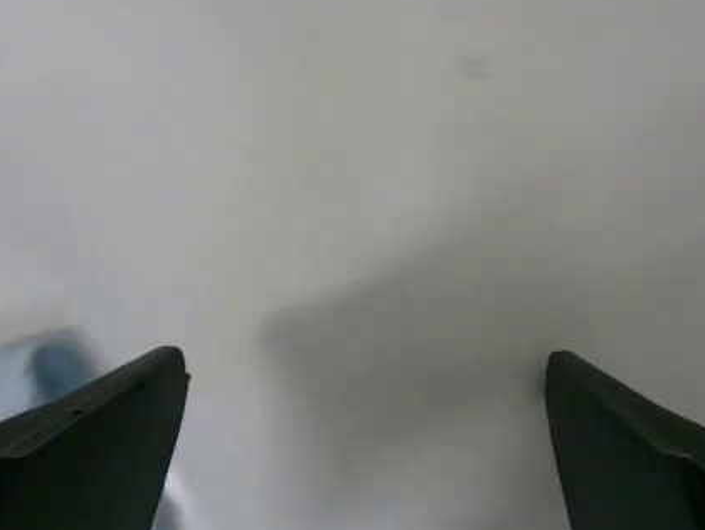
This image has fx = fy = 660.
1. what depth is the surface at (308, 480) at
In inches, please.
14.2 inches
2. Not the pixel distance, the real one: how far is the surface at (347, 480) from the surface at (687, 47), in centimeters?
28.6 centimeters
